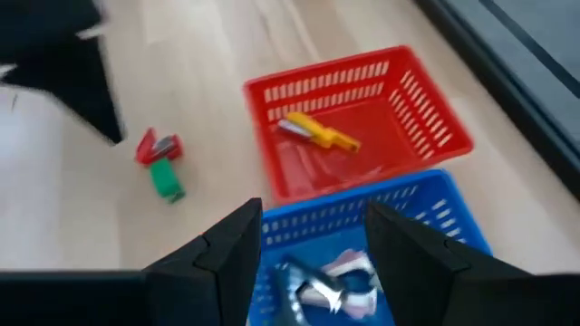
does the yellow stapler @ (x=317, y=132) fall within 10 centimeters of gripper tips
Return a boolean.
false

